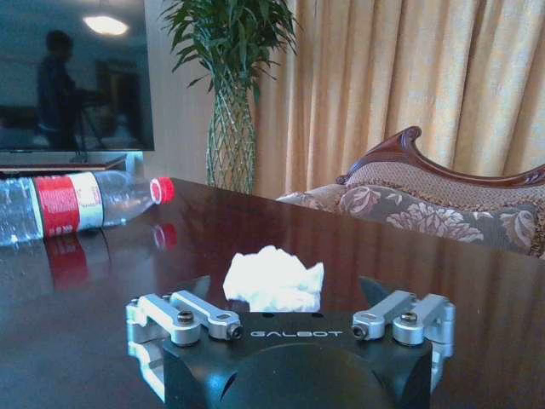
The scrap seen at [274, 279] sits 20.5 centimeters from the camera.
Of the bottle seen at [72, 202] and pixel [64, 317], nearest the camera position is pixel [64, 317].
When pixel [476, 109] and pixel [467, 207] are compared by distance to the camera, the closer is pixel [467, 207].
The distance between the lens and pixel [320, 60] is 223.5 centimeters.
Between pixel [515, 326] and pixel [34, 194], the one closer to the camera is pixel [515, 326].
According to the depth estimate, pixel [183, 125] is 264.8 centimeters from the camera.
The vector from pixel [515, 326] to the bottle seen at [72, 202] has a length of 38.3 centimeters.
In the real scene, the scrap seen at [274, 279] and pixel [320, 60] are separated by 230.3 centimeters, point to point.
